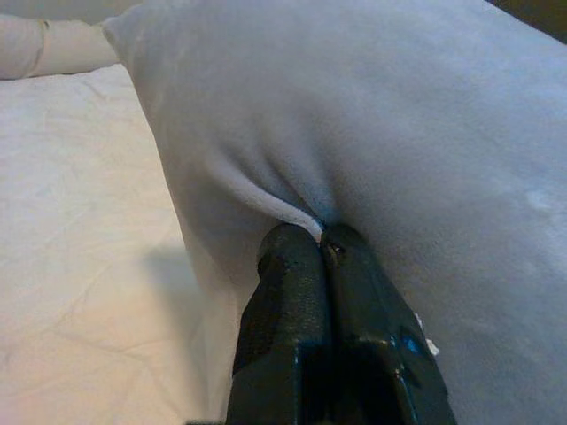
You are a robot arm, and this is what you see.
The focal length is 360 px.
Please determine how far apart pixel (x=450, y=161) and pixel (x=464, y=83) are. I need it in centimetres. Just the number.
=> 2.6
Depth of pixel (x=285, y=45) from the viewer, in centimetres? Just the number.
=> 11.1
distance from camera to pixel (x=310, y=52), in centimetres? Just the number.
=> 10.6
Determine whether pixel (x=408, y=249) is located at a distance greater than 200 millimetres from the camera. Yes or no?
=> No.
